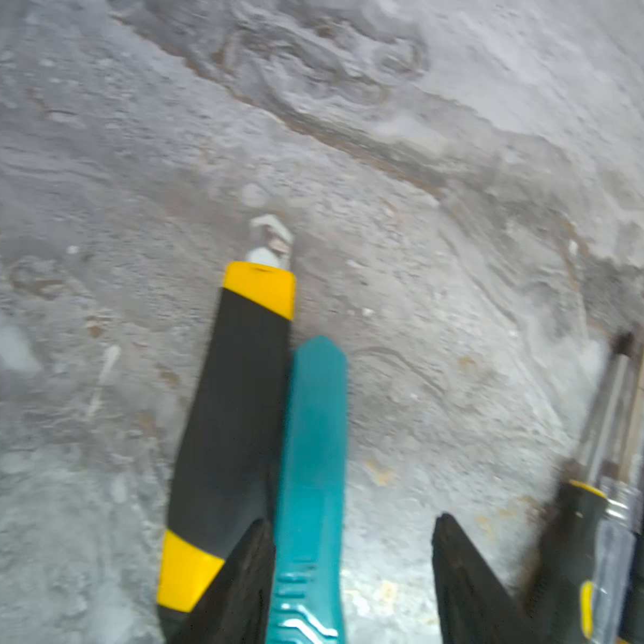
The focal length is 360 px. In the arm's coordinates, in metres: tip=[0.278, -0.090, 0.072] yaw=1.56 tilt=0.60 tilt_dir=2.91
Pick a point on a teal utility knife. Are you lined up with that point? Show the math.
Teal utility knife: at (313, 446)
Where the gripper would land if lowered straight down: (329, 482)
Offset right in the picture ≈ -0.006 m
Offset up in the picture ≈ 0.013 m
Picture right, in the arm's axes = (cos(yaw), sin(yaw)) = (cos(1.56), sin(1.56)) = (0.011, 1.000)
Picture up, in the arm's axes = (-sin(yaw), cos(yaw)) = (-1.000, 0.011)
Move = offset right × picture right + offset up × picture up = -0.006 × (0.011, 1.000) + 0.013 × (-1.000, 0.011) = (-0.013, -0.006) m
New position = tip + move = (0.278, -0.090) + (-0.013, -0.006) = (0.265, -0.096) m
Distance to move = √((-0.013)² + (-0.006)²) = 0.014 m
Lined up (within 0.02 m)? 0.014 < 0.02, so yes
